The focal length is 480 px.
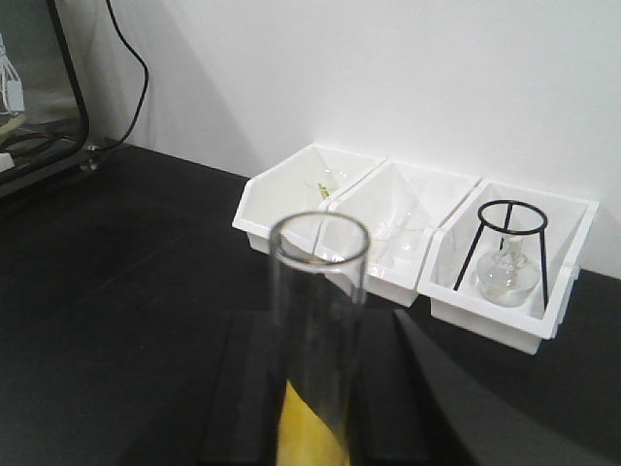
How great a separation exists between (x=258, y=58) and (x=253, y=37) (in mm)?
37

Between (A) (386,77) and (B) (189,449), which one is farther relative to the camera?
(A) (386,77)

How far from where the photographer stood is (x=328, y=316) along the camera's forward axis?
9.0 cm

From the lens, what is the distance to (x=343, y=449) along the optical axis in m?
0.095

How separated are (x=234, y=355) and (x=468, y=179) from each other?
70.5 centimetres

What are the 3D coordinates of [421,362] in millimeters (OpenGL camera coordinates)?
(20, -27, -89)

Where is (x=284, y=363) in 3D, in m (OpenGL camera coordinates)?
(-0.005, -0.028, -0.093)

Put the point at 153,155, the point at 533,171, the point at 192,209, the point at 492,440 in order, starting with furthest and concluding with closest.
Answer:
the point at 153,155, the point at 192,209, the point at 533,171, the point at 492,440

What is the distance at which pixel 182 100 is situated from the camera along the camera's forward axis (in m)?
1.058

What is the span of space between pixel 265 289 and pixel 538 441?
65.2 centimetres

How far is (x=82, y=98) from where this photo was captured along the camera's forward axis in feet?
3.456

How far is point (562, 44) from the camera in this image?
0.598 m

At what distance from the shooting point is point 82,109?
3.476ft

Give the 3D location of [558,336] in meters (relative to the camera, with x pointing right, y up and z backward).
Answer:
(0.306, -0.146, -0.599)

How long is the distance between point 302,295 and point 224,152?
3.280ft

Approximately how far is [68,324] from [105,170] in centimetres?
54.3

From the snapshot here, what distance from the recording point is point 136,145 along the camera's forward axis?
1243 millimetres

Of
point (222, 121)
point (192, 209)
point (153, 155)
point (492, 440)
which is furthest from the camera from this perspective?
point (153, 155)

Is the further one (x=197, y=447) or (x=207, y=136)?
(x=207, y=136)

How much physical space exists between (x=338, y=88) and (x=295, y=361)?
76.6 cm

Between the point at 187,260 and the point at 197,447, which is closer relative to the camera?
the point at 197,447

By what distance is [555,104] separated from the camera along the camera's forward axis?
24.93 inches

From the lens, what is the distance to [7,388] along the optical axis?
0.586 metres
